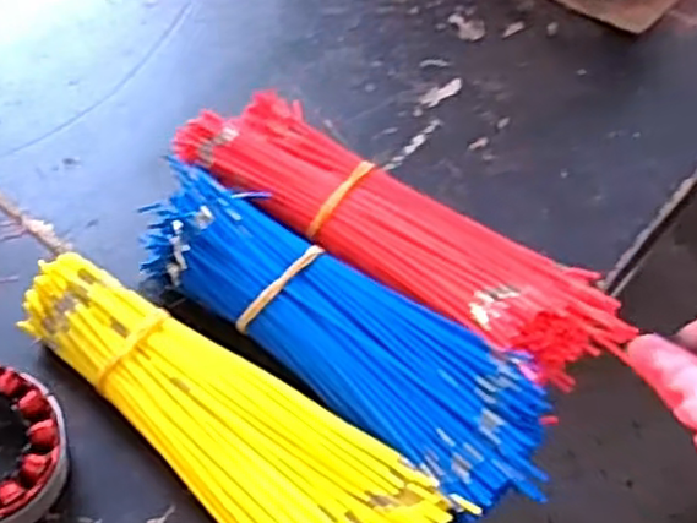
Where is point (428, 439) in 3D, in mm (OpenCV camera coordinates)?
(38, 90, 438)

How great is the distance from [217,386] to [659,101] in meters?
0.41

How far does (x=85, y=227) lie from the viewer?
0.52 meters

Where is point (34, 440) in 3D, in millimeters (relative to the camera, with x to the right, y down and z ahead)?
(-153, 87, 393)

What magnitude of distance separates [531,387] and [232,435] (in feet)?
0.52

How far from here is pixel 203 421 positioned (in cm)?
42.0

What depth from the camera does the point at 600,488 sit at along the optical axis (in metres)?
1.11

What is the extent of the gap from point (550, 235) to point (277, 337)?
209 millimetres

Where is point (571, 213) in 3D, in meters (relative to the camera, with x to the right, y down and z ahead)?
(0.138, -0.028, 0.593)

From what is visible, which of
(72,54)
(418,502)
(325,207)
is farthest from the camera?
(72,54)

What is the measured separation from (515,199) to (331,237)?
0.471 ft

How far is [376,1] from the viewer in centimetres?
70.5

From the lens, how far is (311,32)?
2.197 feet

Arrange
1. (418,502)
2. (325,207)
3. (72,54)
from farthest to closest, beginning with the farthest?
(72,54) → (325,207) → (418,502)

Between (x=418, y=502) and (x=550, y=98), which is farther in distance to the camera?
(x=550, y=98)

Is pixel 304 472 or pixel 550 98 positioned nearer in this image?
pixel 304 472

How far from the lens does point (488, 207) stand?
587 mm

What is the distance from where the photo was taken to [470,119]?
633mm

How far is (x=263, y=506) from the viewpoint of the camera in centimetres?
40.3

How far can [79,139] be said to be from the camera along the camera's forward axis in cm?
56.6

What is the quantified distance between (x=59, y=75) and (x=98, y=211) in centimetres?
13.0

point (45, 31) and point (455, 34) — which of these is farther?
point (455, 34)

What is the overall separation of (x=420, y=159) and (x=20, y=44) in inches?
11.88
